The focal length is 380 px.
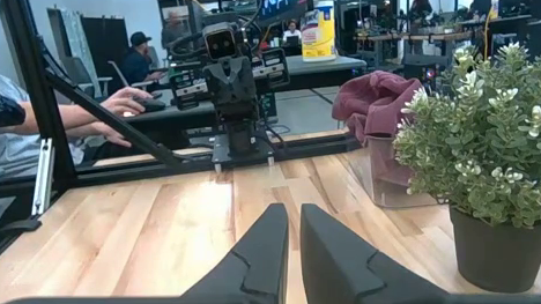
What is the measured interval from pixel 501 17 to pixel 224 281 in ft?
18.036

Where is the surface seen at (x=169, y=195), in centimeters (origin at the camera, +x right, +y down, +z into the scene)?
(-18.1, 7.8, 66.1)

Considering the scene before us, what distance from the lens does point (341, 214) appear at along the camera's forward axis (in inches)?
20.87

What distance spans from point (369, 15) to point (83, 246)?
5032 millimetres

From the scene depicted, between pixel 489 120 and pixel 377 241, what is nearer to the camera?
pixel 489 120

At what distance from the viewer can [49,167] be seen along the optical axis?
2.278ft

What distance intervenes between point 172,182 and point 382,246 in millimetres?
432

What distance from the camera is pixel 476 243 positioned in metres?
0.344

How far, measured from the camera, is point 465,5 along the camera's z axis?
4.634 meters

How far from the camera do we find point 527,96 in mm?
272

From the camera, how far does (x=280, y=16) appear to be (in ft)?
4.123

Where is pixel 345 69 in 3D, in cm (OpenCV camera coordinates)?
(21.8, -24.0, 110.5)

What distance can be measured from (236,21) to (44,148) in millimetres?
437

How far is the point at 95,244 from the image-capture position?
517 mm

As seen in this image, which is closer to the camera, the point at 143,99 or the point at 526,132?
the point at 526,132

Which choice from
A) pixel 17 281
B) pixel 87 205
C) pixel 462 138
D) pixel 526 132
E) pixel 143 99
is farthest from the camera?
pixel 143 99

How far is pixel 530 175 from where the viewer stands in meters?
0.272

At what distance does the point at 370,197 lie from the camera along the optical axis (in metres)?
0.570

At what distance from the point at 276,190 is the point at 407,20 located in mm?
4869

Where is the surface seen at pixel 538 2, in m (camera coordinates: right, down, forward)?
(3.096, -1.726, 4.404)

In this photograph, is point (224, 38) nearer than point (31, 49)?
Yes

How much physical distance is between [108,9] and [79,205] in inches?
185.09

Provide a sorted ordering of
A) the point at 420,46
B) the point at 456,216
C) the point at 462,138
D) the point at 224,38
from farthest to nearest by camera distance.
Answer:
the point at 420,46, the point at 224,38, the point at 456,216, the point at 462,138
